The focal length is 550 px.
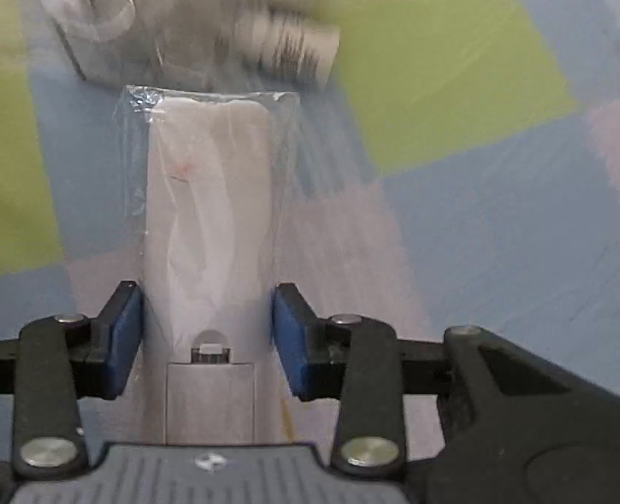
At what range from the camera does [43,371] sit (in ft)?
0.267

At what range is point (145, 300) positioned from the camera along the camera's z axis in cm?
14.5

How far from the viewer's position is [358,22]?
27.6 centimetres

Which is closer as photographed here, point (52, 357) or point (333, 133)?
point (52, 357)

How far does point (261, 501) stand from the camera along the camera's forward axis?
0.182ft

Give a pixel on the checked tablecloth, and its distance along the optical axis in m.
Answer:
(479, 193), 0.269 m

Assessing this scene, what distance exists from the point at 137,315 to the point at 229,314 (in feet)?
0.081

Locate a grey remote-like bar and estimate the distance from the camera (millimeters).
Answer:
[207,208], 153 millimeters

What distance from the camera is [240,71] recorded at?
251 mm

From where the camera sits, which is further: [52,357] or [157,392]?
[157,392]

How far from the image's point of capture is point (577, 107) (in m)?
0.302

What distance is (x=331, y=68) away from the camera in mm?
246

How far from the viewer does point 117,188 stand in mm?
225

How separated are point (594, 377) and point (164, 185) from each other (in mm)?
244

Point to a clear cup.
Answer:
(93,6)

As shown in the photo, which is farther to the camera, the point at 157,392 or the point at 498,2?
the point at 498,2

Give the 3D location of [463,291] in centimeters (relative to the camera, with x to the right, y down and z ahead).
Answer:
(7.4, 2.0, 25.5)

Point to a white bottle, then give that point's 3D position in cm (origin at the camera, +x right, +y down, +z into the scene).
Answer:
(292, 46), at (-0.6, -9.3, 23.8)

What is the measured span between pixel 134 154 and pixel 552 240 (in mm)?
217

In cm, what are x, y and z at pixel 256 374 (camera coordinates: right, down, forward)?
(-1.4, 3.3, 14.5)

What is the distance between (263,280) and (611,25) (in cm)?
34.1
